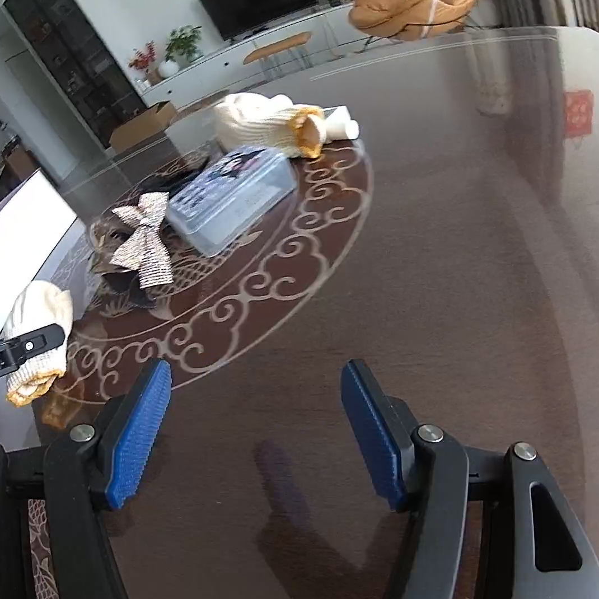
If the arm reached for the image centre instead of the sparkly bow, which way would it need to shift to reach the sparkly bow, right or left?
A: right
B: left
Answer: B
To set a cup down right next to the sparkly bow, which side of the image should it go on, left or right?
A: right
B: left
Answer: B
